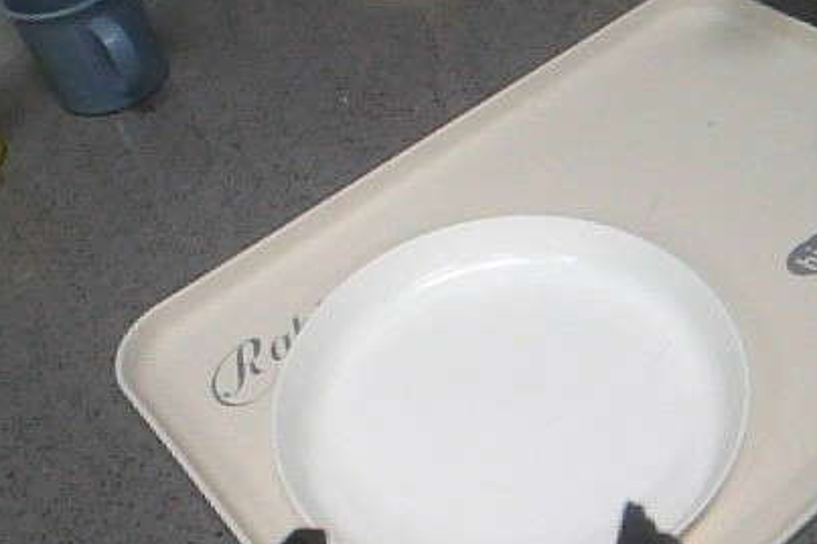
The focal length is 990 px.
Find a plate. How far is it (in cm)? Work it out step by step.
Position in the image: (517, 376)
Edges: (274, 409), (747, 409)
Size in the image = 747 − 274 = 473 px
True size ≈ 18.2 cm
Distance from the camera = focal length × true size ÷ size in the image = 990 × 18.2 ÷ 473 = 38.1 cm
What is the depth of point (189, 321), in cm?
45.3
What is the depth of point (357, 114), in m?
0.540
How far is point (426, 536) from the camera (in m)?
0.365
